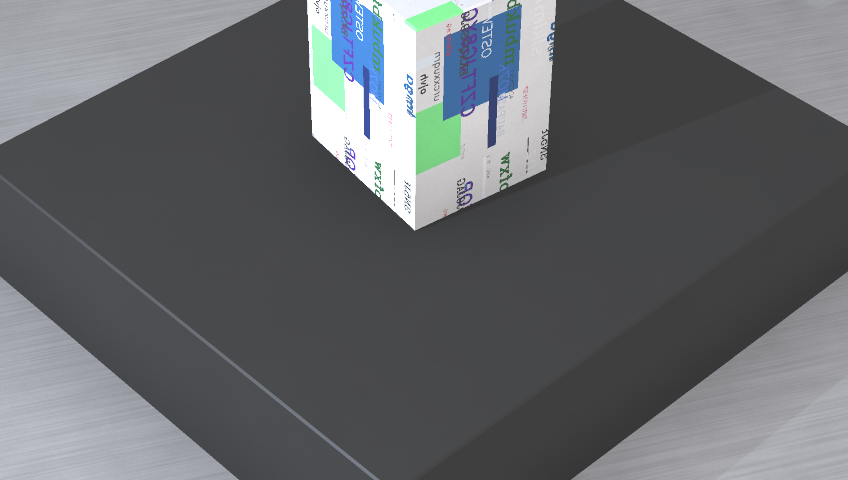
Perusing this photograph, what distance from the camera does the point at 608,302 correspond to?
2.294 ft

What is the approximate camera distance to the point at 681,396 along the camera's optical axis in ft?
2.453

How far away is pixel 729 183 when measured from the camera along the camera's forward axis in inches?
29.46

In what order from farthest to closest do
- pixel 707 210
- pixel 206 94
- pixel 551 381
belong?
1. pixel 206 94
2. pixel 707 210
3. pixel 551 381

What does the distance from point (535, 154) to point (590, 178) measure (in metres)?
0.023

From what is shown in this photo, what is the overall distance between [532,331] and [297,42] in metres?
0.189

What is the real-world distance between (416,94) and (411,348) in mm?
86

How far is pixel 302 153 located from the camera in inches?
29.91

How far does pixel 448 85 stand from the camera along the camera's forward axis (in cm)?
69.3

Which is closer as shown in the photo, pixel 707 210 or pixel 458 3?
pixel 458 3

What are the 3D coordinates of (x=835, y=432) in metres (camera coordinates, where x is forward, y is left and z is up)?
(0.736, -0.151, -0.070)

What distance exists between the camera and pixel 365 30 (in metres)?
0.697

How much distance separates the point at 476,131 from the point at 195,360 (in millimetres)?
128

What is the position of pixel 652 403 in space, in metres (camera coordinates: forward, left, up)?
(0.733, -0.083, -0.060)

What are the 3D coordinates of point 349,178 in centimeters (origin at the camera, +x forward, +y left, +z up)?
(74.9, 2.8, 2.3)

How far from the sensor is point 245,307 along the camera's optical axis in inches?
27.41

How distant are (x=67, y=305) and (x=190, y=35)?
0.662ft

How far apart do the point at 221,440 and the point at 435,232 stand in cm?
10.7

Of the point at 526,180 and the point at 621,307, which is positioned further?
the point at 526,180

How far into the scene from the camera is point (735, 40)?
91.9 centimetres

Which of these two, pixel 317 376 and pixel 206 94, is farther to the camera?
pixel 206 94

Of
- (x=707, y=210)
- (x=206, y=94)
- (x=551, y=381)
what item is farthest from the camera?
(x=206, y=94)

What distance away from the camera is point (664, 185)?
29.41 inches
